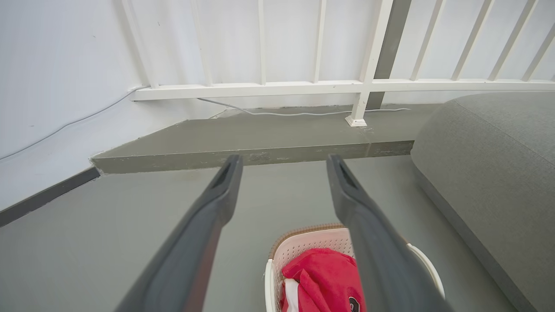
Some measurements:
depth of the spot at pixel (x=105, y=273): 495 mm
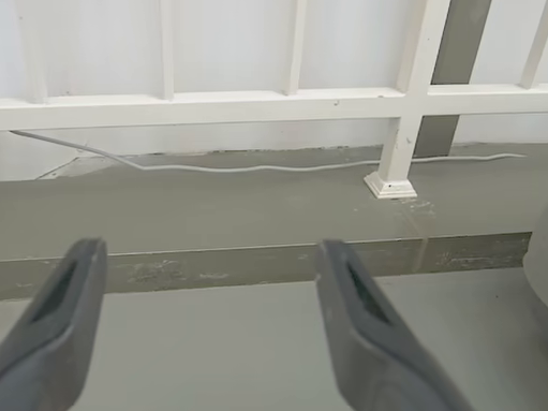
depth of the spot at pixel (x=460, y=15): 1025 mm
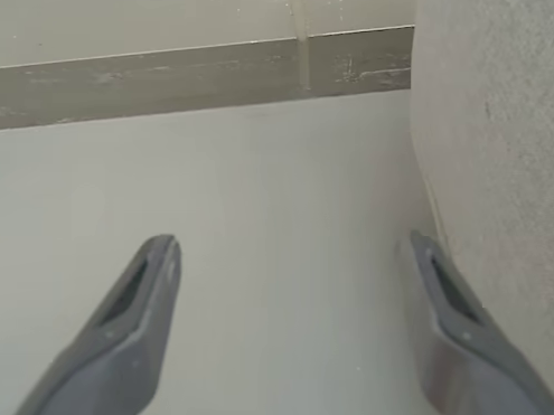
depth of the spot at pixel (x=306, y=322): 405 mm
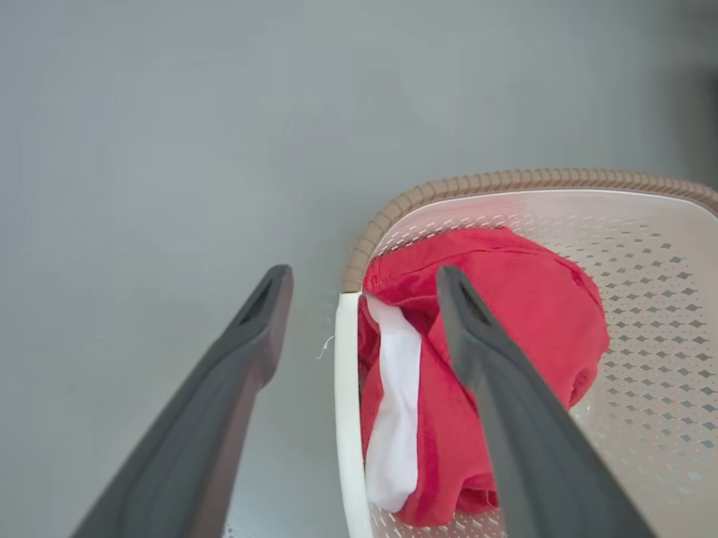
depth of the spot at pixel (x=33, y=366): 258 mm
